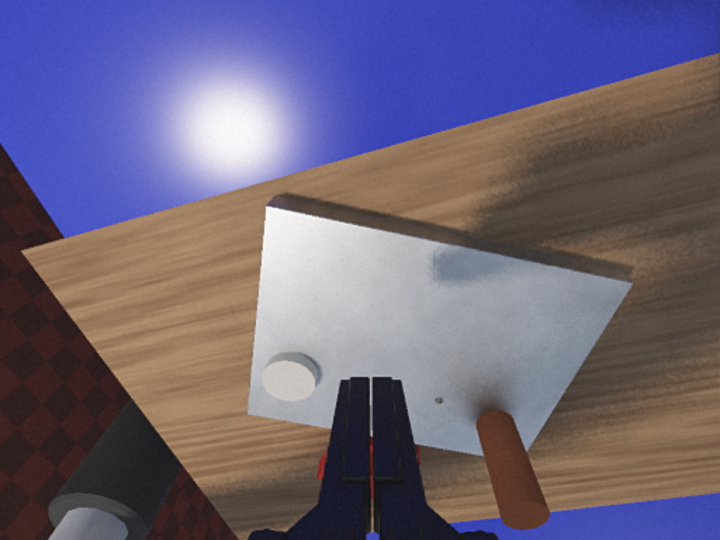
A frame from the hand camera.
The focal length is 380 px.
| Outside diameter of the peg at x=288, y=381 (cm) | 3.5 cm |
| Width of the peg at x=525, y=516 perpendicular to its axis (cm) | 2.6 cm |
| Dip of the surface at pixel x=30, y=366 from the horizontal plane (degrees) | 90 degrees |
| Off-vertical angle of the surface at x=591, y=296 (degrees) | 90 degrees |
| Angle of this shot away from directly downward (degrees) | 28 degrees |
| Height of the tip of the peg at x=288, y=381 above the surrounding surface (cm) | 0.8 cm |
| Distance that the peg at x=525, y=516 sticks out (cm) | 6.2 cm |
